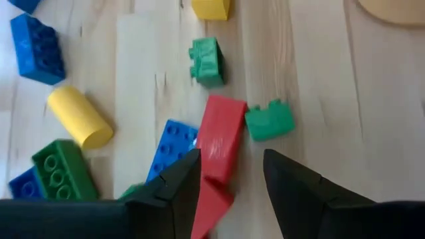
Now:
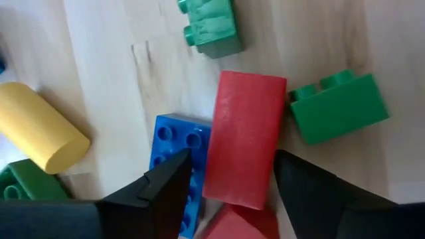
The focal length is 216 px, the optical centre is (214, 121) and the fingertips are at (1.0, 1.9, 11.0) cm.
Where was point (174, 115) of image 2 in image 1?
[178, 120]
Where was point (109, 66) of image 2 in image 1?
[137, 85]
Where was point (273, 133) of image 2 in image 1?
[236, 134]
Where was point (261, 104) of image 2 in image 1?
[230, 116]
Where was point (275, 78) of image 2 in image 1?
[240, 102]
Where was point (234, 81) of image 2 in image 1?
[216, 102]
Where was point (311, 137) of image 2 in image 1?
[256, 137]
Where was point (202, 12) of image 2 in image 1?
[201, 60]
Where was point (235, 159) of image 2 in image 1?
[212, 149]
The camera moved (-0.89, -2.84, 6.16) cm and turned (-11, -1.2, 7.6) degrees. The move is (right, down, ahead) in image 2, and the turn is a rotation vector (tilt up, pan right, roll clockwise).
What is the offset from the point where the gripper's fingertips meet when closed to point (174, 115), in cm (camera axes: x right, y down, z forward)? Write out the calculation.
Same point in image 1: (178, 120)
Lens distortion: small
With the camera's turn undone = (178, 120) rotated by (11, 1.2, -7.6) degrees = (179, 83)
Parallax in y = 83 − 115 = -32 px
Pixels from centre = 83 − 121 = -38 px
Depth = (focal length × move down − pixels from centre × move ahead) ÷ parallax = (216 × (-2.84) − (-38) × 6.16) ÷ (-32) = (-613.44 − (-234.08)) ÷ (-32) = -379.36 ÷ (-32) = 11.9 cm
Right of the camera = (x − centre x) × depth ÷ focal length = (174 − 214) × 11.9 ÷ 216 = -2.2 cm
Down from the camera = (y − centre y) × depth ÷ focal length = (115 − 121) × 11.9 ÷ 216 = -0.3 cm
Offset = (right, down, depth) − fingertips = (-2.2, -0.3, 11.9) − (1.0, 1.9, 11.0) = (-3.2, -2.2, 0.9) cm
If I closed now, would that point be between the fingertips? no
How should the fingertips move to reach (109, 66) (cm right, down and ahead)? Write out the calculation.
Same point in image 1: (137, 85)
Lens distortion: small
With the camera's turn undone = (137, 85) rotated by (11, 1.2, -7.6) degrees = (131, 52)
Parallax in x = 131 − 109 = 22 px
Pixels from centre = 131 − 214 = -83 px
Depth = (focal length × move right − pixels from centre × move ahead) ÷ parallax = (216 × (-0.89) − (-83) × 6.16) ÷ 22 = (-192.24 − (-511.28)) ÷ 22 = 319.04 ÷ 22 = 14.5 cm
Right of the camera = (x − centre x) × depth ÷ focal length = (109 − 214) × 14.5 ÷ 216 = -7.0 cm
Down from the camera = (y − centre y) × depth ÷ focal length = (66 − 121) × 14.5 ÷ 216 = -3.7 cm
Offset = (right, down, depth) − fingertips = (-7.0, -3.7, 14.5) − (1.0, 1.9, 11.0) = (-8.0, -5.6, 3.5) cm
If I closed now, would that point be between the fingertips? no
